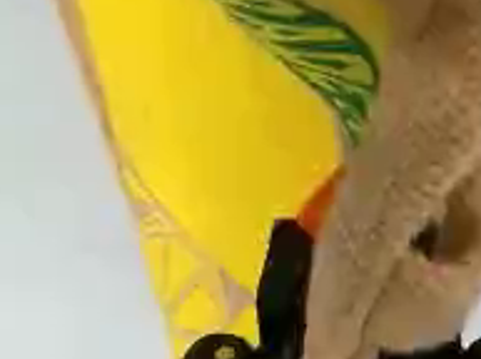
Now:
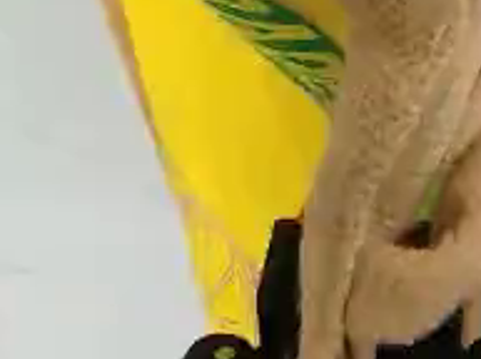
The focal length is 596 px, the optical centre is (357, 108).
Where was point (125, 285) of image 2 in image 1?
[94, 358]
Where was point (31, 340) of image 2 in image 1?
out of view
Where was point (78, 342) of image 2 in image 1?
out of view
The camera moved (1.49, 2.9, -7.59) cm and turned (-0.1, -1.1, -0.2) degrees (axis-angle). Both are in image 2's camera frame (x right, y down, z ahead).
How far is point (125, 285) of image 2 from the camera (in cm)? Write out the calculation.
Match in image 1: (94, 358)
Lens distortion: small
Corrected for the turn = (94, 358) rotated by (0.1, 1.1, 0.2) degrees = (107, 354)
Parallax in y = 354 − 285 = 69 px
Pixels from centre = 354 − 108 = 246 px
Depth = (focal length × move down − pixels from centre × move ahead) / parallax = (596 × 2.9 − 246 × (-7.59)) / 69 = (1728.4 − (-1867.14)) / 69 = 3595.54 / 69 = 52.1 cm
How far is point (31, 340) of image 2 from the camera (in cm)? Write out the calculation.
Match in image 1: out of view, so can't triangulate
Depth ≈ 52.7 cm
